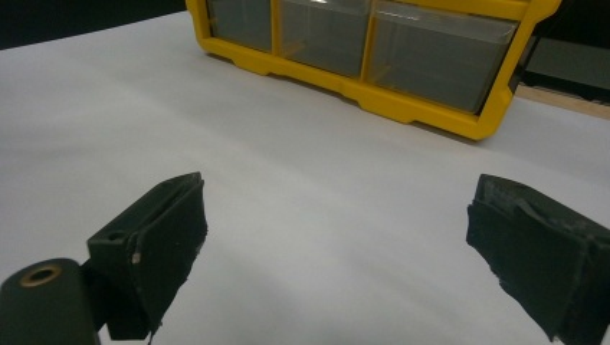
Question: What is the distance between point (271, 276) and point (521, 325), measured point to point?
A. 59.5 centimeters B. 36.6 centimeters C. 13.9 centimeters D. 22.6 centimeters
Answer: C

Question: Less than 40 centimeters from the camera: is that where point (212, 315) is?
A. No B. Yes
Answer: B

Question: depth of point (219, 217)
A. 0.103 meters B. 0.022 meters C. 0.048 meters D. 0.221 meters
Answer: D

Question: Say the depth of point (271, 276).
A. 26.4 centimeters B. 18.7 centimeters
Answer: B

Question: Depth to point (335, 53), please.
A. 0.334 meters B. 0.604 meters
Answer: A

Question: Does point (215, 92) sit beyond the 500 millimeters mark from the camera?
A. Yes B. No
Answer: B

